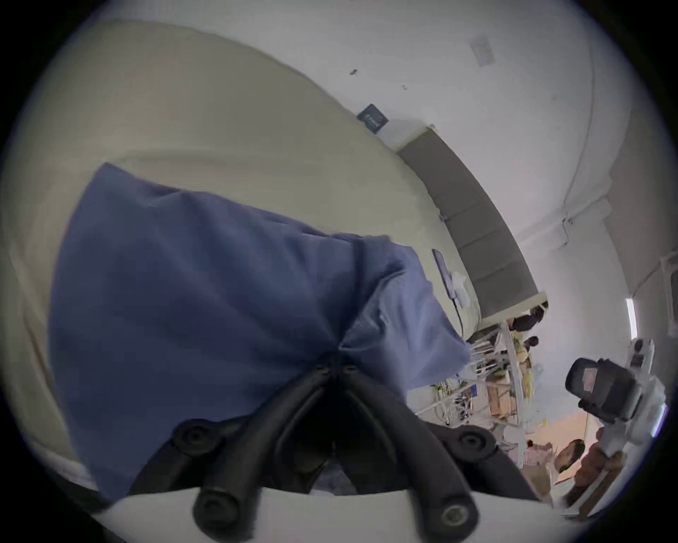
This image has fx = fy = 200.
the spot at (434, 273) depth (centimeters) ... 49.0
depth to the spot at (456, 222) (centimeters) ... 81.9
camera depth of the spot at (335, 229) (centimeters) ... 21.8
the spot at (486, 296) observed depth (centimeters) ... 69.4
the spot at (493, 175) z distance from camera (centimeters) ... 153.0
